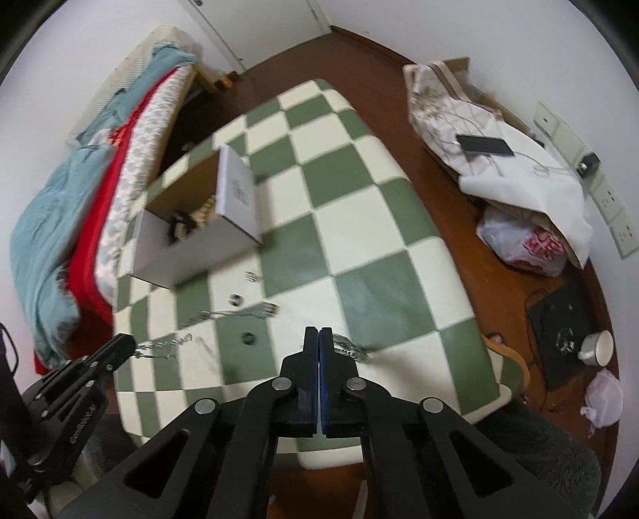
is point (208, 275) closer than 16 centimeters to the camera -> No
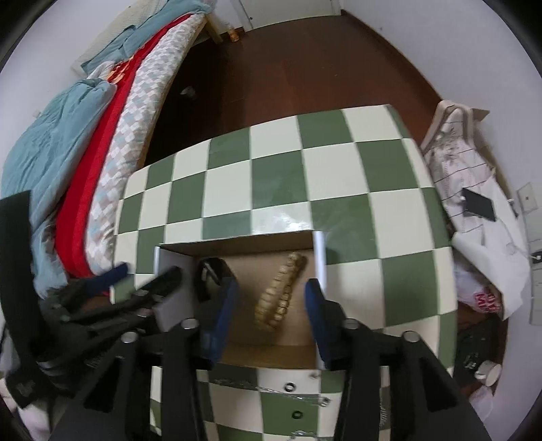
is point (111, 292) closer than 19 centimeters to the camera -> No
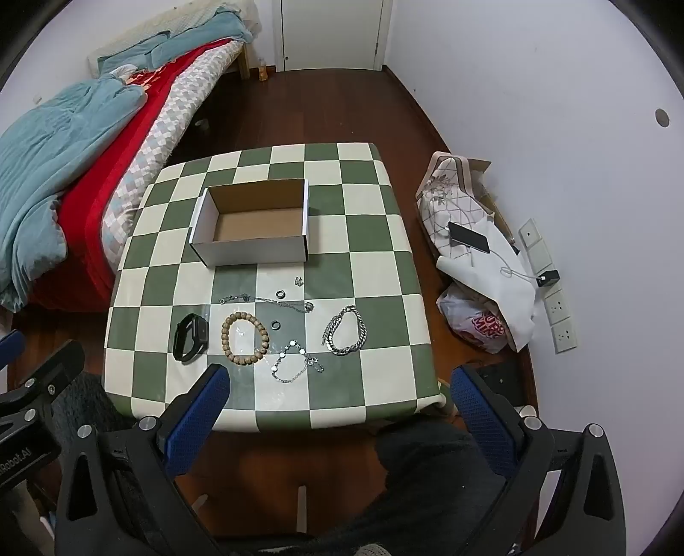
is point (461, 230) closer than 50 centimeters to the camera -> No
